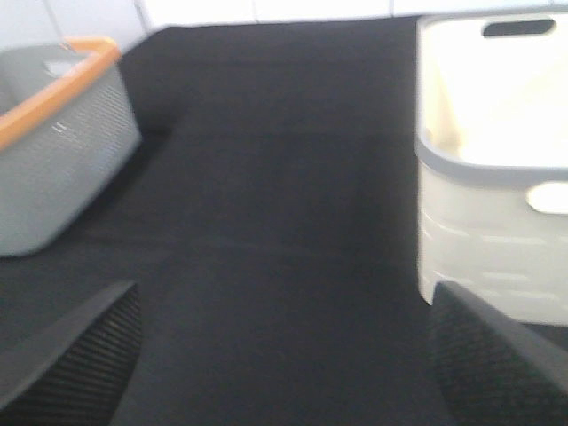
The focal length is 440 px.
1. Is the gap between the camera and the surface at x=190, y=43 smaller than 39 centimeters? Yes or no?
no
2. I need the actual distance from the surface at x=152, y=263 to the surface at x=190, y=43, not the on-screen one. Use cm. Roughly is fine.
58 centimeters
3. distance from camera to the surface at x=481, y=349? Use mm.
94 millimeters
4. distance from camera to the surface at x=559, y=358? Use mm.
80 millimeters
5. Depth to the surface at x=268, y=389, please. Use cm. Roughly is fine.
30 centimeters
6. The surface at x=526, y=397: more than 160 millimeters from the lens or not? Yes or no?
no
